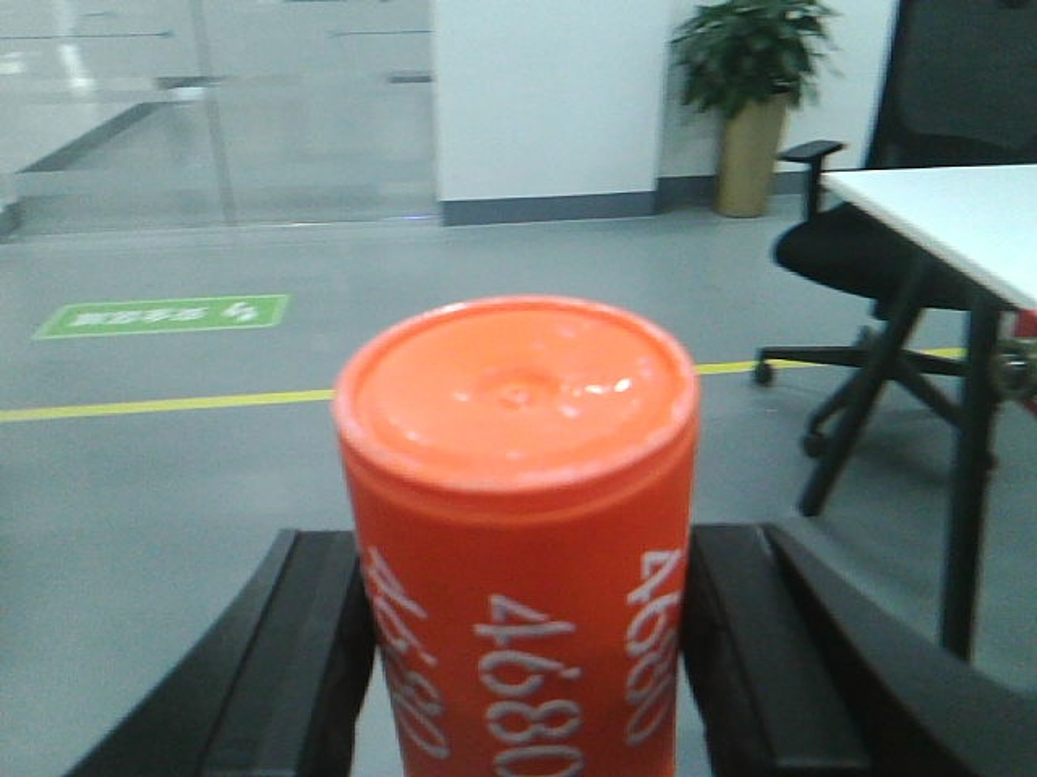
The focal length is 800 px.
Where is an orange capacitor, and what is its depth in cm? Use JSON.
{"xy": [514, 470], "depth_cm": 7.9}
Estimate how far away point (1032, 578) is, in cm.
154.8
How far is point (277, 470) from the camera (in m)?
1.85
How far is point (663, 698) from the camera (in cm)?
9.8
